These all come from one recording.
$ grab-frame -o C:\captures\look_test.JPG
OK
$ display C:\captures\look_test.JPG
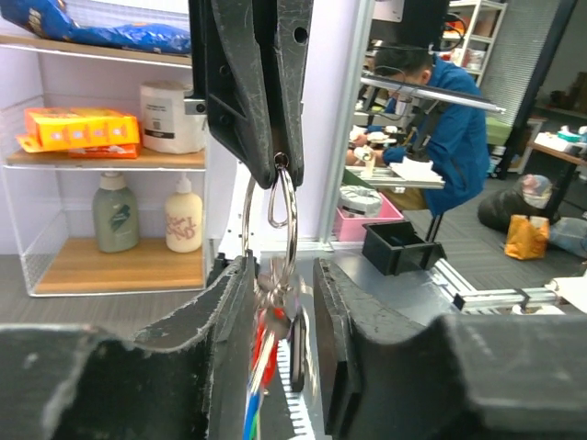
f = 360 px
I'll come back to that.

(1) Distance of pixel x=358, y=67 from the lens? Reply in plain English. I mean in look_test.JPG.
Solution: In camera coordinates, pixel x=358, y=67 has a depth of 74.1 centimeters.
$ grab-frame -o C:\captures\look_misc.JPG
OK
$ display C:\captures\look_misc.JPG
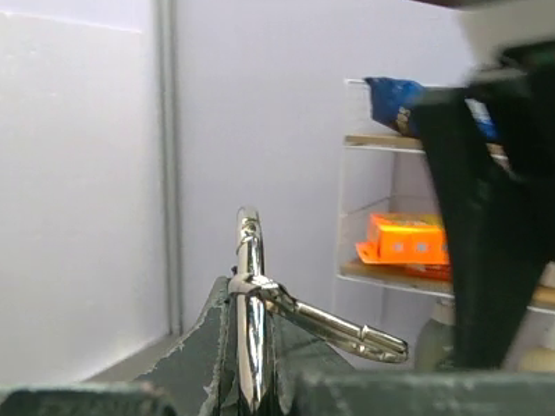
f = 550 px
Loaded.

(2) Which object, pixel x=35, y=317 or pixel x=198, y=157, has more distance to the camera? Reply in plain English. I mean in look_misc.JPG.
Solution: Looking at pixel x=35, y=317 and pixel x=198, y=157, the one further back is pixel x=198, y=157.
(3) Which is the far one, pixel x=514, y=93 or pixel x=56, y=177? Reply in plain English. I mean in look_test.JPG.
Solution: Of the two, pixel x=514, y=93 and pixel x=56, y=177, the farther is pixel x=514, y=93.
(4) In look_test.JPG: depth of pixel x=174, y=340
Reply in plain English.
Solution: From the look of it, pixel x=174, y=340 is 6.3 centimeters from the camera.
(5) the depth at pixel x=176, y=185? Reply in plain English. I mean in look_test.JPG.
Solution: The z-distance from the camera to pixel x=176, y=185 is 75.1 centimeters.
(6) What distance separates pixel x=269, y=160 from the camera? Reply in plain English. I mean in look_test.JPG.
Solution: Pixel x=269, y=160 appears at a camera distance of 17.6 centimeters.
